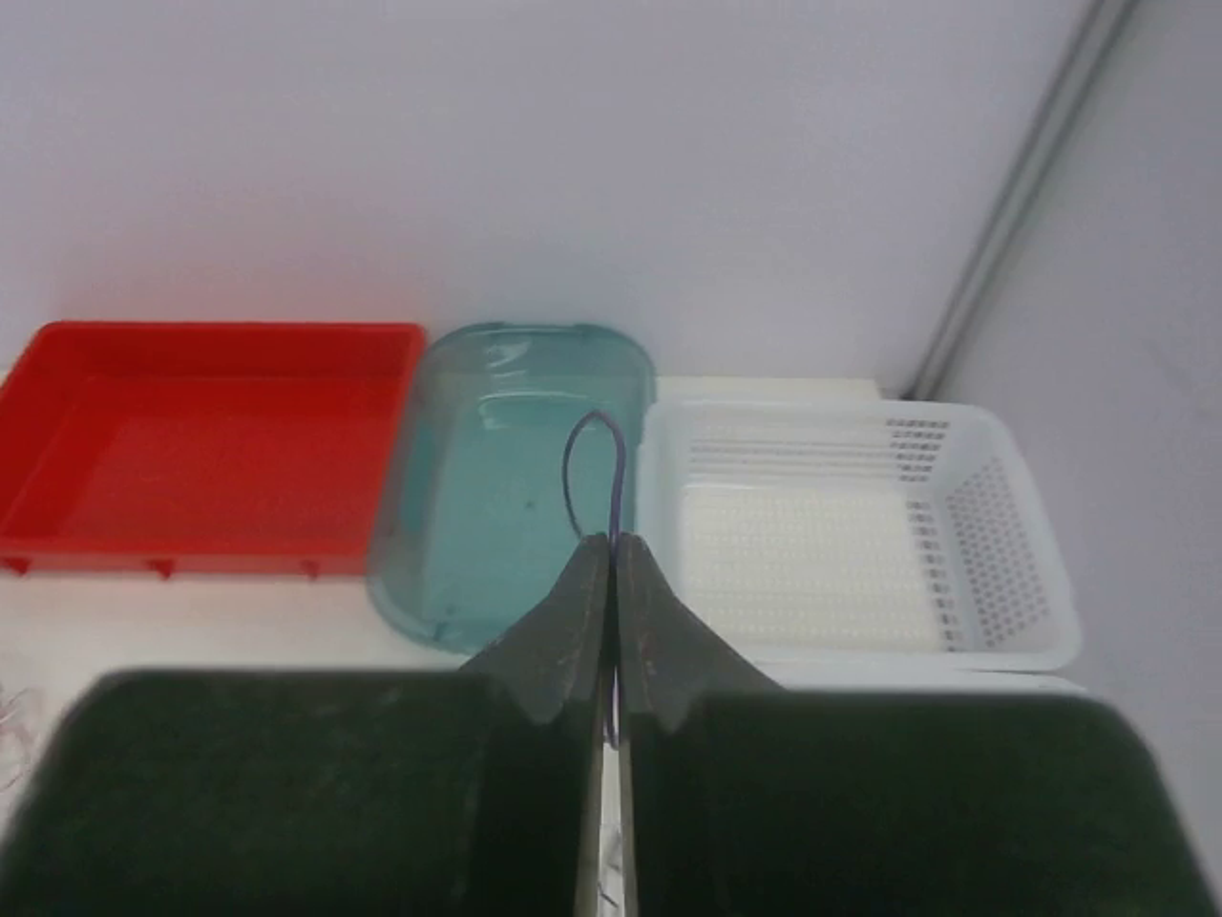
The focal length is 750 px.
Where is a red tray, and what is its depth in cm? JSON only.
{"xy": [167, 447], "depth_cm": 81.9}
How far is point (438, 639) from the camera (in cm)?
60.2
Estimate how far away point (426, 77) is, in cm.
61.7
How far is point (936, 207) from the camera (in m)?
0.700
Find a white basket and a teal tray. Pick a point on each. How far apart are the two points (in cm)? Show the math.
White basket: at (825, 530), depth ≈ 76.0 cm
Teal tray: at (472, 543), depth ≈ 74.7 cm
Difference in the image plane ≈ 35.9 cm
Depth difference = 76.0 − 74.7 = 1.3 cm
Total distance = √(difference in the image plane² + depth difference²) = √(35.9² + 1.3²) = 35.9 cm
